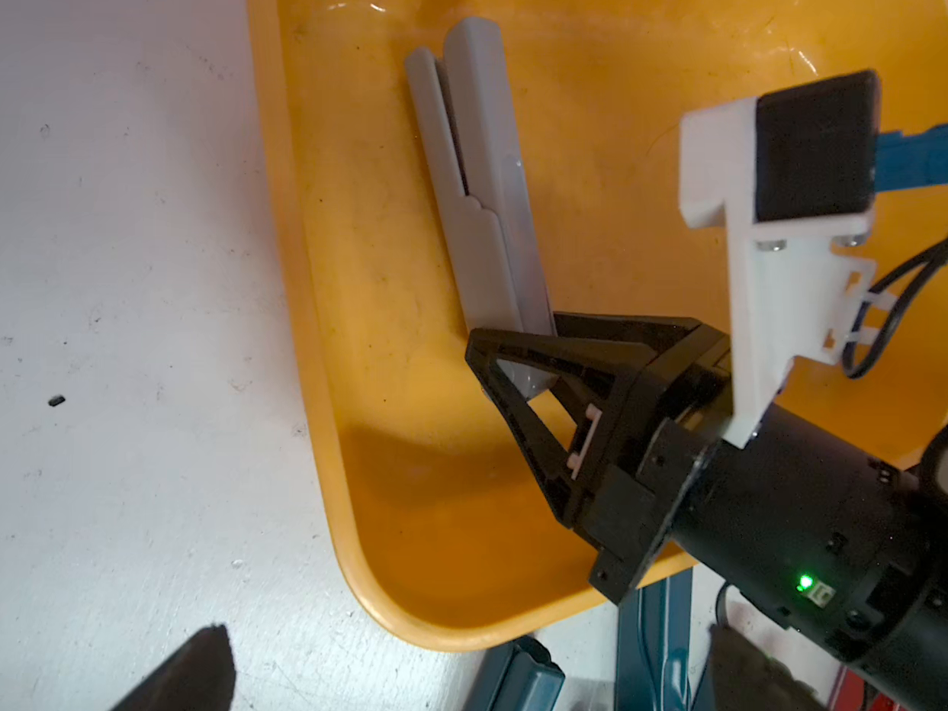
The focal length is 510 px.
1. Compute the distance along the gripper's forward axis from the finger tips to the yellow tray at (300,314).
7.1 centimeters
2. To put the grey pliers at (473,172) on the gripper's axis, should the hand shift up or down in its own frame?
Up
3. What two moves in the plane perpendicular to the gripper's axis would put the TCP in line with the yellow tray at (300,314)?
4.5 centimeters to the left and 3.6 centimeters up
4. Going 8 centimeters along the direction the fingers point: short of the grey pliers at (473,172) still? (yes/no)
Yes
